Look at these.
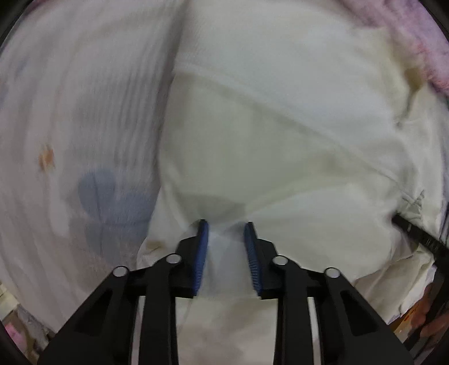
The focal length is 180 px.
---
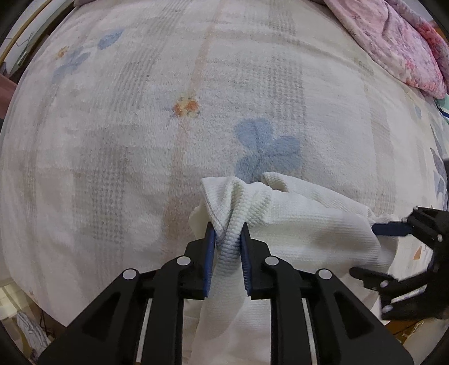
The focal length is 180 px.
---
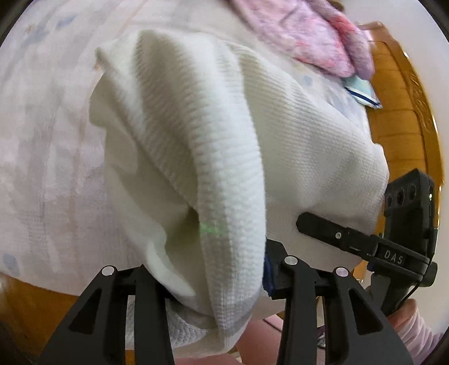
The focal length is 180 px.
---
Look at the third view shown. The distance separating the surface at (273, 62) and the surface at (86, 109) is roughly 52.6 cm.
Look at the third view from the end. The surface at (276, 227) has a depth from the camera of 12.9 cm.
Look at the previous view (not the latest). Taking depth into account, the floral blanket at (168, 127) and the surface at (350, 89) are 29.4 cm apart.
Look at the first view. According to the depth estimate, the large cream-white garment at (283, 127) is 12.3 cm from the camera.
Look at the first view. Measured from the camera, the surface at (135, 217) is 12.6 cm away.
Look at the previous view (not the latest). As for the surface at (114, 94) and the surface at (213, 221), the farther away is the surface at (114, 94).
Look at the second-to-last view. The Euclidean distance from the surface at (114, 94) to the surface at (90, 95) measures 4.6 cm.
